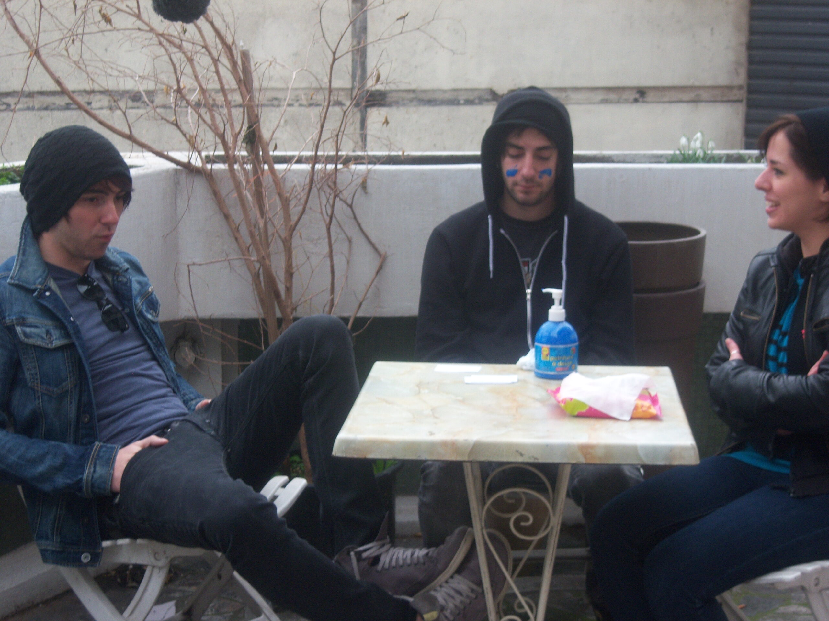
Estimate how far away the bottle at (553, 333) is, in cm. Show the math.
Opposite edges: (557, 289), (556, 379)
True span ≈ 18.4 cm
Apparent span = √((557 − 556)² + (379 − 289)²) = 90 px
Focal length ≈ 1600 px
Depth = focal length × true span / apparent span = 1600 × 18.4 / 90 = 327.1 cm
